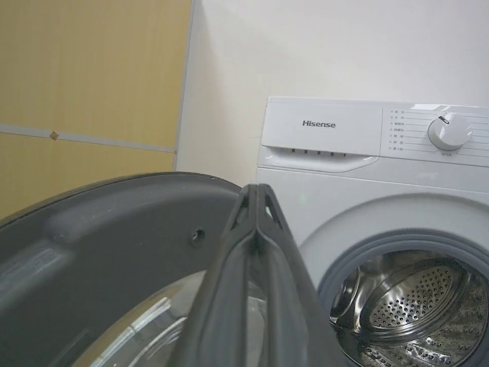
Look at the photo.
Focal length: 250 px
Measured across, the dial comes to 6.3 cm.
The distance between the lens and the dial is 37.3 cm.
